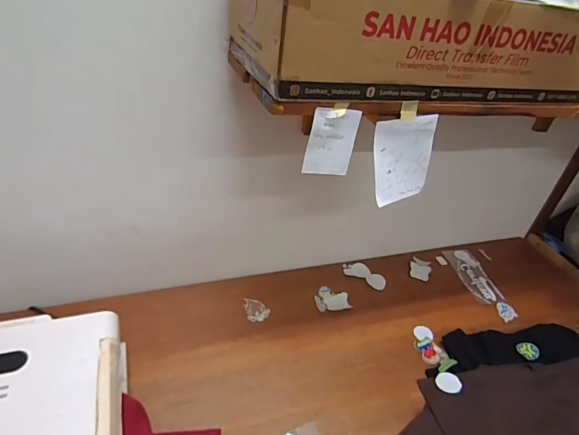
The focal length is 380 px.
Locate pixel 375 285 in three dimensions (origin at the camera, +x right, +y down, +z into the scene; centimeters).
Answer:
(27.2, 21.3, 120.2)

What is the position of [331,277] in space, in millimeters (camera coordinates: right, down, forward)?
(135, 193, 1221)

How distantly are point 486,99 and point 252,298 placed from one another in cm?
77.0

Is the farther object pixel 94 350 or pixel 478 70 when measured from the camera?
pixel 94 350

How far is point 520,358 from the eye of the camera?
1025 mm

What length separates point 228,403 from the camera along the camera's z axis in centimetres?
86.7

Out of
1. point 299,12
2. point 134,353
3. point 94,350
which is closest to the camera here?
point 299,12

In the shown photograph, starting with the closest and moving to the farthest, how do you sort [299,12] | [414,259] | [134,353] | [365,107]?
[299,12] → [365,107] → [134,353] → [414,259]

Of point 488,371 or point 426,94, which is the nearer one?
point 426,94

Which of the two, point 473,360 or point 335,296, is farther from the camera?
point 335,296

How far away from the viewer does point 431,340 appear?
1.06 metres

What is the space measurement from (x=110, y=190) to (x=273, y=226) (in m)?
0.47

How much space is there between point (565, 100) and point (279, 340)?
0.83 m

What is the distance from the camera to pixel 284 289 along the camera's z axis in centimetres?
116.6

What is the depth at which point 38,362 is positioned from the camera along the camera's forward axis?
2.280 feet

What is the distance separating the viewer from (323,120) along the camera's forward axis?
0.57 m

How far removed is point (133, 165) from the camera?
993 millimetres

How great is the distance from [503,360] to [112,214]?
110.1cm

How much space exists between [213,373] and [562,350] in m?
0.94

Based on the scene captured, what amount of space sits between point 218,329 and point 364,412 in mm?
414

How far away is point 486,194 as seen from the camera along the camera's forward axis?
1.44 m

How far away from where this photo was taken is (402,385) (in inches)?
36.54

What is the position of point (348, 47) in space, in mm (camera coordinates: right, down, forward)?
(79, -228, 512)
